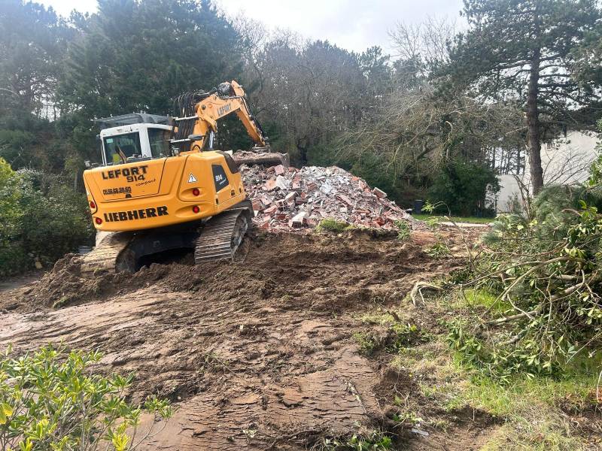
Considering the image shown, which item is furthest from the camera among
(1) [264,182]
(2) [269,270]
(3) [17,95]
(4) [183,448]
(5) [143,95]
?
(3) [17,95]

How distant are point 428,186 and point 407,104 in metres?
5.86

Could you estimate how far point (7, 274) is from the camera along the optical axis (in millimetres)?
9148

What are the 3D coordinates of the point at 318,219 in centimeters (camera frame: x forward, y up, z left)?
(1067, 16, -44)

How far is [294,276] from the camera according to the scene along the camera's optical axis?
5855mm

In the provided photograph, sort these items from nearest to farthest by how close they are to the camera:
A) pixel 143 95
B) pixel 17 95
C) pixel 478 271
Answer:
pixel 478 271 → pixel 143 95 → pixel 17 95

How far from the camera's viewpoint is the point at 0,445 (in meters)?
1.73

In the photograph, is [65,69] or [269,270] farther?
[65,69]

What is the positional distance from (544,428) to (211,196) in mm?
4984

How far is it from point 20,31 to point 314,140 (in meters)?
17.5

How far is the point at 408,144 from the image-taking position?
781 inches

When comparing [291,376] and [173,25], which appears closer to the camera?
[291,376]

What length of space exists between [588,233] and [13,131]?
24375 millimetres

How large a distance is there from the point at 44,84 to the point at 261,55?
12.6 meters

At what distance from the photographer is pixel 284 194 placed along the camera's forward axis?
39.5 feet

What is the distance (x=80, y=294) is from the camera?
5.59 m

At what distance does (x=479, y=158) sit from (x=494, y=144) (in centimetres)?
462

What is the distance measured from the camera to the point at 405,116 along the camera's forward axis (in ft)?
63.4

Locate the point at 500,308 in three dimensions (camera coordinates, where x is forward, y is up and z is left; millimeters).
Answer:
(4340, -848, -2037)

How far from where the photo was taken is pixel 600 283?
322cm

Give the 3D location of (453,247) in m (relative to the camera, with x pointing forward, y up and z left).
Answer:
(7.68, -0.40, -2.75)

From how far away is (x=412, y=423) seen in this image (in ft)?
8.72

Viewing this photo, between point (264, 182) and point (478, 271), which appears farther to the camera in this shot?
point (264, 182)
